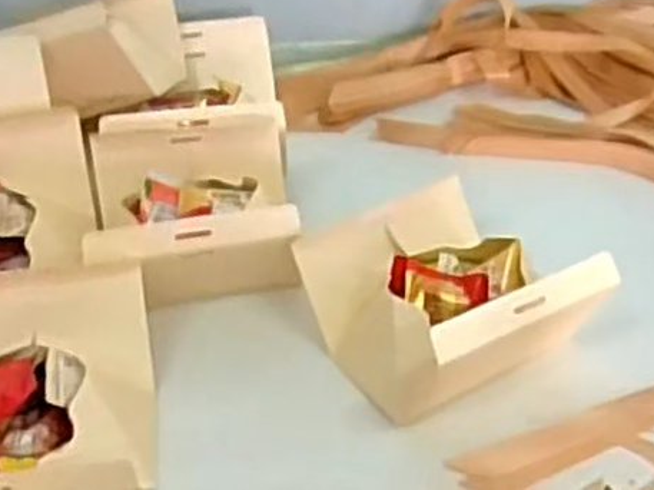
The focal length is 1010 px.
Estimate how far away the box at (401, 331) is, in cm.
59.6
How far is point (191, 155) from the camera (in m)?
0.627
